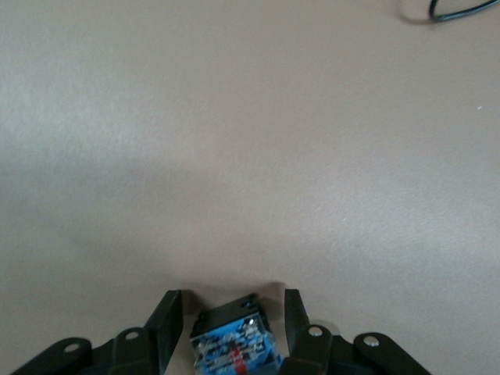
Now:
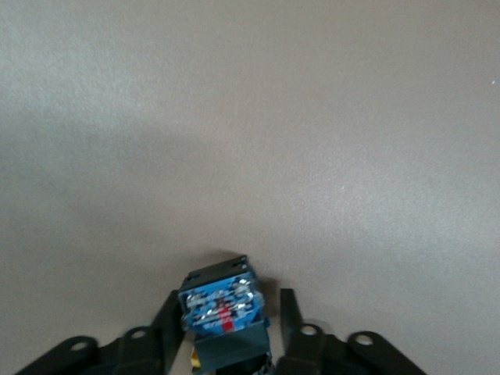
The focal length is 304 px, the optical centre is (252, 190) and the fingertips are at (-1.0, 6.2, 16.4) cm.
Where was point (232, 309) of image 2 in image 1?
[244, 351]
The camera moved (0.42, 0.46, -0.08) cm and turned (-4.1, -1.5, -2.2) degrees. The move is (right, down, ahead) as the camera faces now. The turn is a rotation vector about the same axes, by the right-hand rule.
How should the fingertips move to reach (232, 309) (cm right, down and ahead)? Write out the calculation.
Same point in image 1: (244, 351)
Lens distortion: small, but there's too little parallax to triangulate reliably
Depth by eye ≈ 12.3 cm
Right of the camera = (x - centre x) · depth / focal length = (232 - 252) · 12.3 / 304 = -0.8 cm
Down from the camera = (y - centre y) · depth / focal length = (309 - 190) · 12.3 / 304 = 4.8 cm
From the fingertips = (right, down, depth) - fingertips = (-0.8, 4.8, 12.3) - (-1.0, 6.2, 16.4) = (0.2, -1.4, -4.1) cm
Is that point where the fingertips would close? maybe
